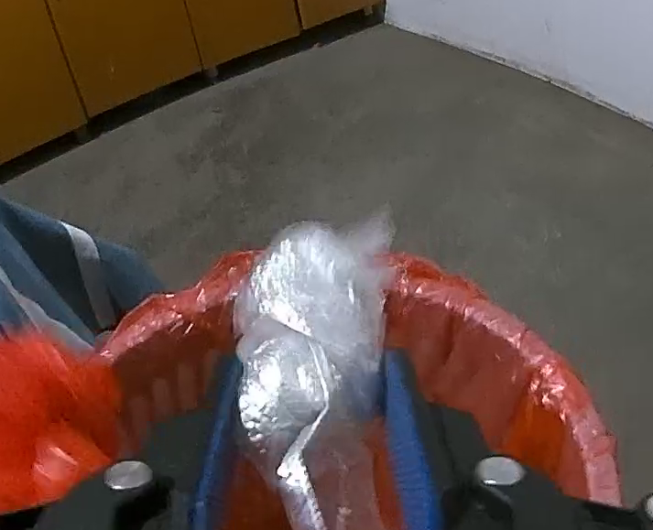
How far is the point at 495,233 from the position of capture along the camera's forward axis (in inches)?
42.10

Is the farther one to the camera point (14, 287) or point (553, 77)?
point (553, 77)

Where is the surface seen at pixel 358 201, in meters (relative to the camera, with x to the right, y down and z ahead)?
(0.069, -0.136, 1.217)

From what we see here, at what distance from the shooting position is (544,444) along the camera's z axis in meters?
0.24

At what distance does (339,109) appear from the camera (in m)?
1.54

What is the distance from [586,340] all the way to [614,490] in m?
0.72

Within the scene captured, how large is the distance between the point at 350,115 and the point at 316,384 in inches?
58.02

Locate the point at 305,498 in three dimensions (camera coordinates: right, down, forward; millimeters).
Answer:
(-4, 45, 101)

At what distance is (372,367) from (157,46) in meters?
1.77

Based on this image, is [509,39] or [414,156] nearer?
[414,156]

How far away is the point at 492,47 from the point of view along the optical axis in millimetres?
1614

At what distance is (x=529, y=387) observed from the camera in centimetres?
24.8

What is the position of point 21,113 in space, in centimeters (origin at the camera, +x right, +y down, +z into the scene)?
(-93.8, -45.5, 151.2)

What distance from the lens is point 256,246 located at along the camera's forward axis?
1164mm

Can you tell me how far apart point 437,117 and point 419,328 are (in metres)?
1.23

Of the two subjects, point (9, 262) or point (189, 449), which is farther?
point (9, 262)

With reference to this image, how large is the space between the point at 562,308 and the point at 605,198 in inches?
13.13

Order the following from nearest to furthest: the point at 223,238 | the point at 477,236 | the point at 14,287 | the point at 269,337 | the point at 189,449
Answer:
the point at 189,449 → the point at 269,337 → the point at 14,287 → the point at 477,236 → the point at 223,238

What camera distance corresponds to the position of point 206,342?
323 mm

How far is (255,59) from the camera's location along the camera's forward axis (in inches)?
76.34

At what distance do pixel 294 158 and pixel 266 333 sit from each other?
1.31 meters

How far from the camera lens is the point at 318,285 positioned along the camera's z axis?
121 mm

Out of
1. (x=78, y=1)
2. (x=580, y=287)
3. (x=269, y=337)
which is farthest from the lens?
(x=78, y=1)
